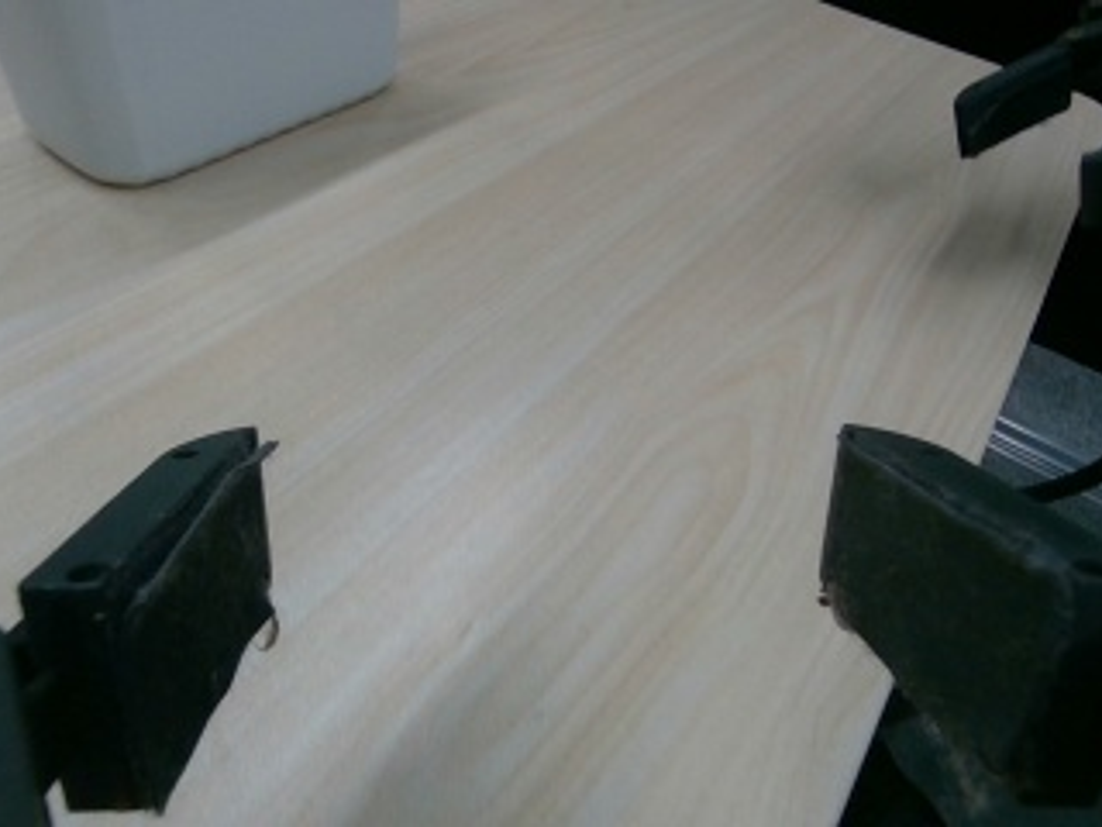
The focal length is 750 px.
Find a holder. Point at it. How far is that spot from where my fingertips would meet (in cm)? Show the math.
Where the fingertips would meet: at (552, 463), depth ≈ 11.4 cm
Holder: at (187, 80), depth ≈ 24.2 cm
Ahead = object depth − fingertip depth = 24.2 − 11.4 = 12.8 cm
Right of the fingertips ≈ -10.8 cm
Down from the fingertips ≈ -11.6 cm
Distance = √(ahead² + right² + down²) = √(12.8² + (-10.8)² + (-11.6)²) = 20.4 cm
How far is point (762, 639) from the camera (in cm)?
17.3
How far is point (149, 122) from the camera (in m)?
0.239
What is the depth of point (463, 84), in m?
0.345
